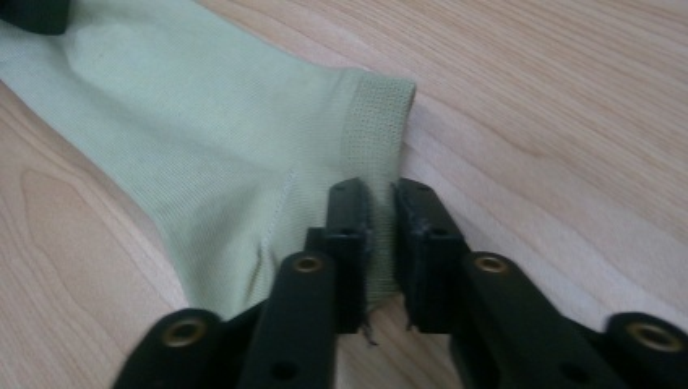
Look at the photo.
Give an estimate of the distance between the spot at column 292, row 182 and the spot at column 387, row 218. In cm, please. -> Just about 3.0 centimetres.
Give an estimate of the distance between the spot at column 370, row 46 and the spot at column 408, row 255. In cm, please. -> Just about 9.7 centimetres.
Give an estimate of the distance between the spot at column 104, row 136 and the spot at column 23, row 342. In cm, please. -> Just about 7.2 centimetres.
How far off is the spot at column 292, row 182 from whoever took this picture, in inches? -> Looks like 4.2 inches.
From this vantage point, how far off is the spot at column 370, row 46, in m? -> The depth is 0.144 metres.
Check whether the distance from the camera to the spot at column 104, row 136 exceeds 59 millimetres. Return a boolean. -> True
